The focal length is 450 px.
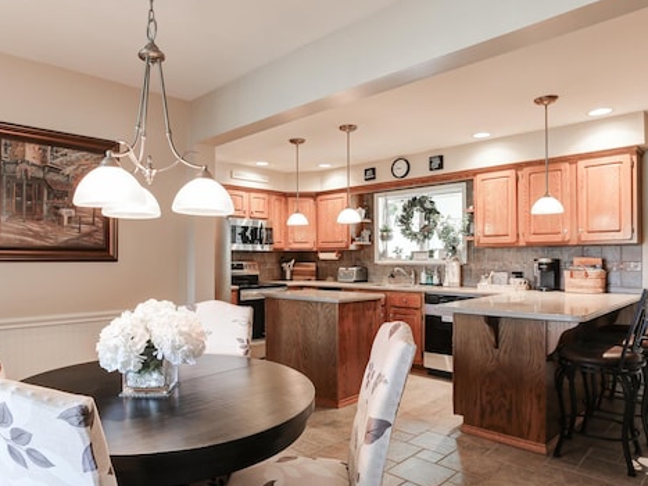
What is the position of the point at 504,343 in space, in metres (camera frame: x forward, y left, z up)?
(3.11, -1.19, -0.68)

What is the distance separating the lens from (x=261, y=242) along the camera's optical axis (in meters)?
5.84

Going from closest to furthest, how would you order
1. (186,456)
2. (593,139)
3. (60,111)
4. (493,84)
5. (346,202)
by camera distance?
(186,456) < (60,111) < (493,84) < (593,139) < (346,202)

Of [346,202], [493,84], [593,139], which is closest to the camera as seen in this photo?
[493,84]

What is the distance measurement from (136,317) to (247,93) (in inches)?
80.2

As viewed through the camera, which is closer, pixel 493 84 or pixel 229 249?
pixel 493 84

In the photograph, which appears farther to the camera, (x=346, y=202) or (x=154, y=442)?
(x=346, y=202)

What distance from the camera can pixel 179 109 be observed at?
3482 millimetres

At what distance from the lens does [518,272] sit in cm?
496

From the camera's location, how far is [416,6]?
7.28 ft

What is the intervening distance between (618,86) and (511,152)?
4.50 ft

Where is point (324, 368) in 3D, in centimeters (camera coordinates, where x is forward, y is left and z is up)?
(375, 1, -106)

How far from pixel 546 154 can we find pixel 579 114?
0.46m

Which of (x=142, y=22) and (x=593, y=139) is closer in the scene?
(x=142, y=22)

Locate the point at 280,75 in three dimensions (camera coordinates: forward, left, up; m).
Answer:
(2.84, 0.28, 1.04)

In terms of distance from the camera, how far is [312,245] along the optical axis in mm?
6416

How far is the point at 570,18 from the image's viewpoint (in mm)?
1849

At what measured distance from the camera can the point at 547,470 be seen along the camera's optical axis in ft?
8.86

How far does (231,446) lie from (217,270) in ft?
11.4

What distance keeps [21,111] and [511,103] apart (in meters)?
3.57

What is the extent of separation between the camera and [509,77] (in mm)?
3264

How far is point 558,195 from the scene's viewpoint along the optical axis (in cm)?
453

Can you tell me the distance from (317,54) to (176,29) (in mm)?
789
